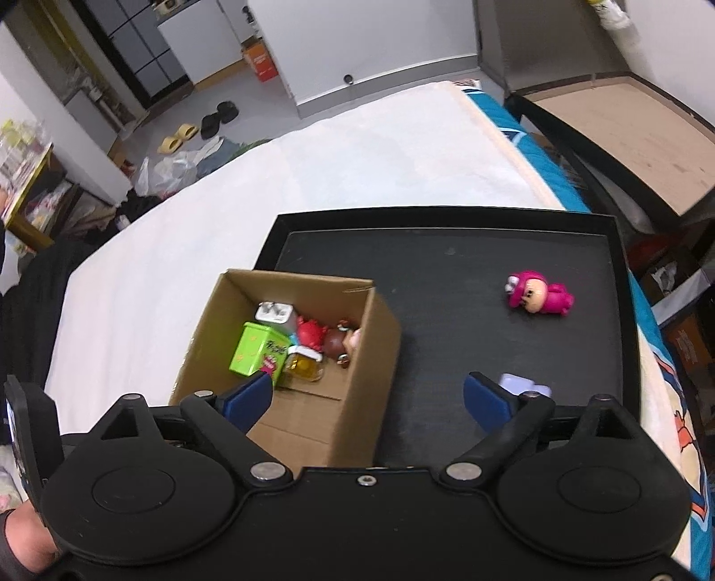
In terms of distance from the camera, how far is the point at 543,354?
0.270 metres

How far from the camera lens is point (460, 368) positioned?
0.287 meters

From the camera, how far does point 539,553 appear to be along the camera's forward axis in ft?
0.111

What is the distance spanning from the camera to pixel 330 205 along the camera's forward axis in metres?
0.420

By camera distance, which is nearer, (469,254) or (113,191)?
(469,254)

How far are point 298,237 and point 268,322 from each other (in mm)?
151

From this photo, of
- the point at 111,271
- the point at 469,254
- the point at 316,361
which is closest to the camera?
the point at 316,361

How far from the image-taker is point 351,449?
207 millimetres

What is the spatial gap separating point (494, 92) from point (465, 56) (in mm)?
258

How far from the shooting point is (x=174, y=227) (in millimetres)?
500

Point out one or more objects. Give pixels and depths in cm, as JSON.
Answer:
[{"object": "white bed", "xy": [224, 210], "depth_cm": 47.7}, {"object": "whole black tray", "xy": [443, 217], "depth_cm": 34.4}]

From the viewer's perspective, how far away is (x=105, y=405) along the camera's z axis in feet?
1.226

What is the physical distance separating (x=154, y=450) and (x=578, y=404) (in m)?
0.304

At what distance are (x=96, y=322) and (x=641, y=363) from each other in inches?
31.24

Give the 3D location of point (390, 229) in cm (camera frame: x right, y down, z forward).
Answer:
(2.6, -7.6, 37.6)

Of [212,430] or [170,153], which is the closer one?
[212,430]

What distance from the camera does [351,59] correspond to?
1165 mm

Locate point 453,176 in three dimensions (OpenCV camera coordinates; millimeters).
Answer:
(107, -149, 387)
